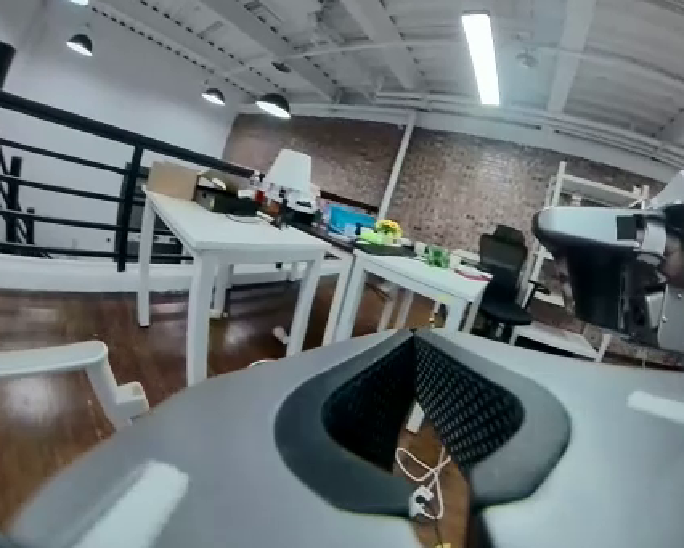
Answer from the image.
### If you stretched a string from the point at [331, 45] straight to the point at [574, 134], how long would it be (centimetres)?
Straight-line distance, the point at [331, 45] to the point at [574, 134]: 332.5 cm.

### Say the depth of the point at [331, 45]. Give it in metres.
The camera sees the point at [331, 45] at a depth of 2.191 m.

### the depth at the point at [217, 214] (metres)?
The estimated depth of the point at [217, 214] from the camera is 1.049 m.

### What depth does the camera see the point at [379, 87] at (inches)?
The z-distance from the camera to the point at [379, 87] is 113.3 in.

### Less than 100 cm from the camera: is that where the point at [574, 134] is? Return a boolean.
False

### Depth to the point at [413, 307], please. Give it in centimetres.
The distance between the lens and the point at [413, 307] is 281.0 cm.

